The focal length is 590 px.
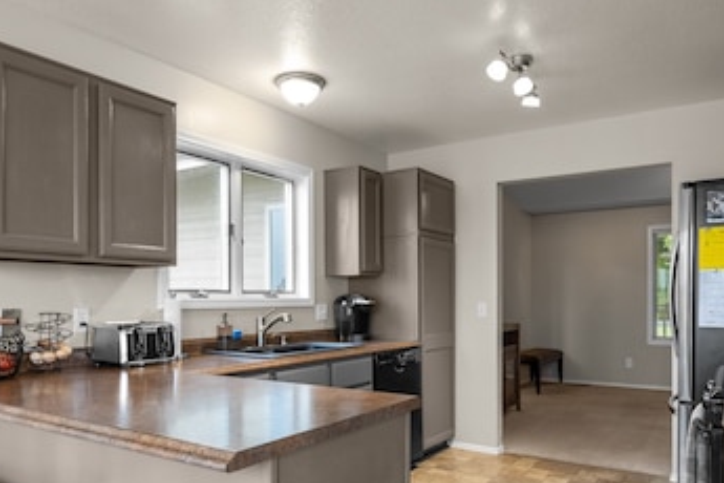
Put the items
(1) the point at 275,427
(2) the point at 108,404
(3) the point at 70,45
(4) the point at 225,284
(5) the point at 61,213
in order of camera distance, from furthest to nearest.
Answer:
(4) the point at 225,284 > (3) the point at 70,45 > (5) the point at 61,213 > (2) the point at 108,404 > (1) the point at 275,427

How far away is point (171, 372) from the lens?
2.45 m

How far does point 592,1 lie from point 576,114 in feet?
5.25

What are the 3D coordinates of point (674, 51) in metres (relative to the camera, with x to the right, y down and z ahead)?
(1.59, -0.95, 3.14)

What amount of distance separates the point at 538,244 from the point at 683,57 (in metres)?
5.45

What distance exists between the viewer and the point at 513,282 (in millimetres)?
7882

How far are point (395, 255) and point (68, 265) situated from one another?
239 cm

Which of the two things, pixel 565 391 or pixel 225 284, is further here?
pixel 565 391

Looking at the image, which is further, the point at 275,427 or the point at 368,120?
the point at 368,120

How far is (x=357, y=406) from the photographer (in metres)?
1.52

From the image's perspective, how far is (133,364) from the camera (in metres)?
2.64

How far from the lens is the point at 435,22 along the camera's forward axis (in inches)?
111

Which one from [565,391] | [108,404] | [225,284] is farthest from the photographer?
[565,391]

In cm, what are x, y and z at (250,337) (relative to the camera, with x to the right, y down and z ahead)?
(-71, 62, 373)

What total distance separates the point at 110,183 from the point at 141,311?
0.74m

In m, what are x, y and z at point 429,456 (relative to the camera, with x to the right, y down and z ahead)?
(0.51, 1.64, 4.31)

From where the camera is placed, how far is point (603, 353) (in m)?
7.84

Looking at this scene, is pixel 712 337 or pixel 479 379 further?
pixel 479 379

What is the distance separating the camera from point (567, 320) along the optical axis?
8.17m

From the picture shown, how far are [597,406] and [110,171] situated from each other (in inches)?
222

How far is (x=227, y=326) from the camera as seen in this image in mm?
3513

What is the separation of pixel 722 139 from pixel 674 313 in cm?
137

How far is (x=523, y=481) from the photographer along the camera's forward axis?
12.1 ft
